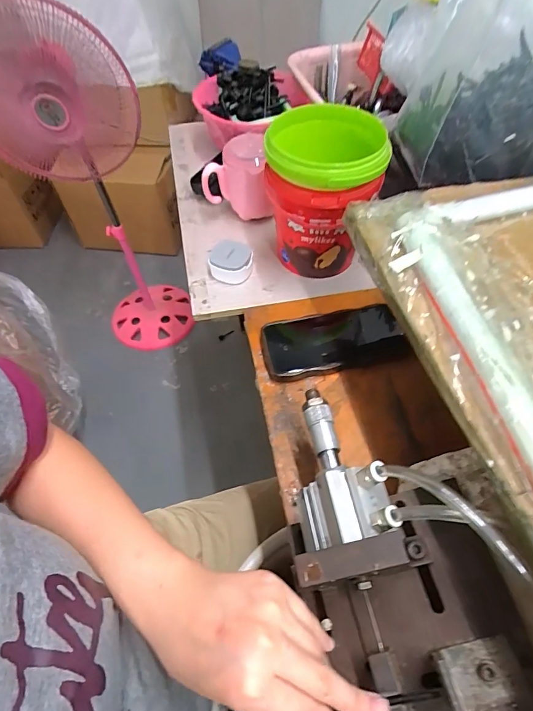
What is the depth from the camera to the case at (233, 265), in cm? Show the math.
Edge pixels: (207, 262), (253, 262)
True size parallel to the image plane ≈ 6.2 cm
Size in the image = 253 - 207 = 46 px
Focal length ≈ 380 px
Distance = focal length * true size / size in the image = 380 * 6.2 / 46 = 51.2 cm
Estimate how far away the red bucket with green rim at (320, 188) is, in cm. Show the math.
Edge pixels: (327, 103), (327, 278)
True size parallel to the image plane ≈ 21.7 cm
Size in the image = 278 - 103 = 175 px
Distance = focal length * true size / size in the image = 380 * 21.7 / 175 = 47.1 cm
